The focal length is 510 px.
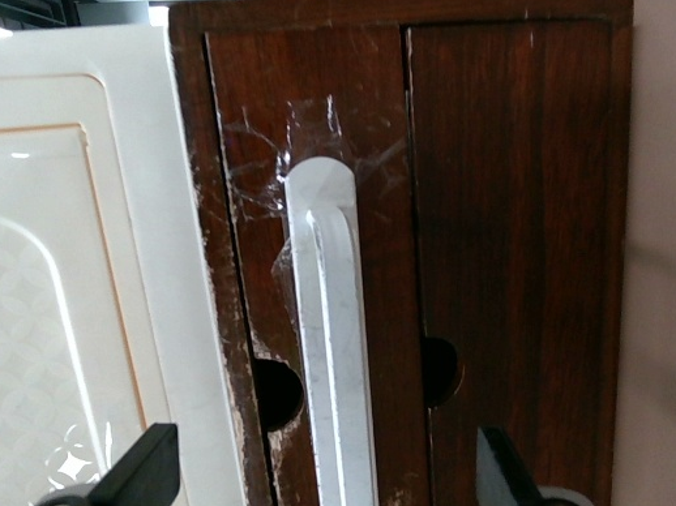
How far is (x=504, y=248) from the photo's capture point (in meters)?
0.242

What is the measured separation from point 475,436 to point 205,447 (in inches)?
5.51

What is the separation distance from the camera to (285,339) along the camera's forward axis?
0.237 meters

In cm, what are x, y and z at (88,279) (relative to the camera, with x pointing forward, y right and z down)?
(22.5, -10.8, 1.2)

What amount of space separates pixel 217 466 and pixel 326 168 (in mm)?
159

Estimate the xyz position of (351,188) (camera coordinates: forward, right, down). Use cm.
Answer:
(21.9, 0.6, -2.8)

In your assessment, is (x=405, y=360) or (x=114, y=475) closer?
(x=114, y=475)

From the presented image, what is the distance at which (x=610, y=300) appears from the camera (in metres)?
0.263

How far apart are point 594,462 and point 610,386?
0.049 meters

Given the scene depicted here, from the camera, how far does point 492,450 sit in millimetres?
130

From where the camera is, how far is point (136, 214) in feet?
0.724

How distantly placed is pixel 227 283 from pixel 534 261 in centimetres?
14.8

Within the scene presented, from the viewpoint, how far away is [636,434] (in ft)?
0.893

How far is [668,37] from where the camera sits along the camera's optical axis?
0.692 ft

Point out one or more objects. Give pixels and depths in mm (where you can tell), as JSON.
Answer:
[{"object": "cream panel", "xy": [59, 252], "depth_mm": 220}, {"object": "white handle", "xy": [328, 369]}]

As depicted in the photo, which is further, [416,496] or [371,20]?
[416,496]

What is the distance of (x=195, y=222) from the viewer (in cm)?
22.5

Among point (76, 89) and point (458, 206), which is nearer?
point (76, 89)
